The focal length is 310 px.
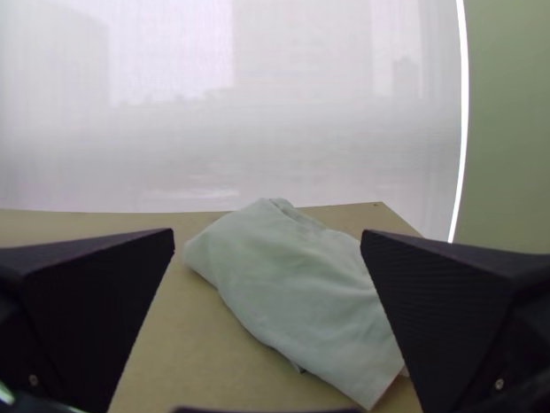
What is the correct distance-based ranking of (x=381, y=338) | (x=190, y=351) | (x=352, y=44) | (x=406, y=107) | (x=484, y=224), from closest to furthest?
(x=381, y=338), (x=190, y=351), (x=352, y=44), (x=406, y=107), (x=484, y=224)

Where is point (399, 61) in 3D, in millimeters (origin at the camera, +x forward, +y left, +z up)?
(608, -296, 327)

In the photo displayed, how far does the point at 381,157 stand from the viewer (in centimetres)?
68.5

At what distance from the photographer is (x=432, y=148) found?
0.689m

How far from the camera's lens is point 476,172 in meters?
0.724

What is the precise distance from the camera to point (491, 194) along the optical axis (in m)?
0.756

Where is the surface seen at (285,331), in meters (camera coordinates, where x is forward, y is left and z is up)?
(0.247, -0.009, -0.109)

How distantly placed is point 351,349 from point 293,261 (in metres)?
0.115

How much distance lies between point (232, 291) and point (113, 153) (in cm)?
50.8

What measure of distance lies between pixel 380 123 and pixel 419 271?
2.142 feet

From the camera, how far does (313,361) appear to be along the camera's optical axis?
215 mm

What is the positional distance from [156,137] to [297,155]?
0.318 metres

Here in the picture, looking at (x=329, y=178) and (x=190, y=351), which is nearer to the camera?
(x=190, y=351)

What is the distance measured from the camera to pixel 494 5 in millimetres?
539

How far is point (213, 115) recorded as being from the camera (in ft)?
2.040

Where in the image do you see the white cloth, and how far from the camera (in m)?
(296, 285), 0.282 m

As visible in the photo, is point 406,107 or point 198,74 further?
point 406,107

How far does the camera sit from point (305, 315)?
254 millimetres
